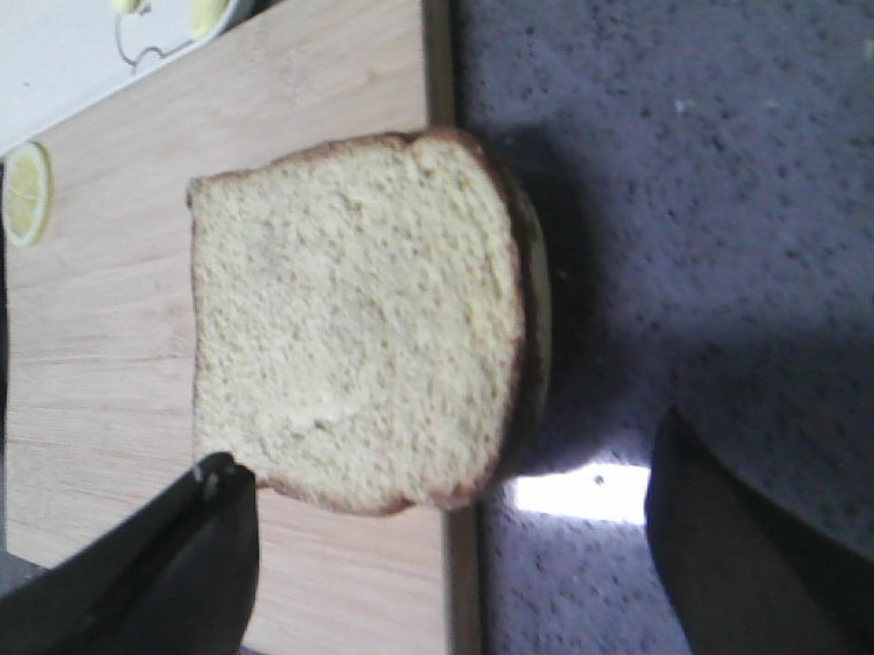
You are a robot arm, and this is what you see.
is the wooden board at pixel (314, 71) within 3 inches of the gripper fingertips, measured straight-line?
Nope
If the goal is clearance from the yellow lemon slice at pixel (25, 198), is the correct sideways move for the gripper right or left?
Right
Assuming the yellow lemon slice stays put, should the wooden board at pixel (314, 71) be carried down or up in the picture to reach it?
Down
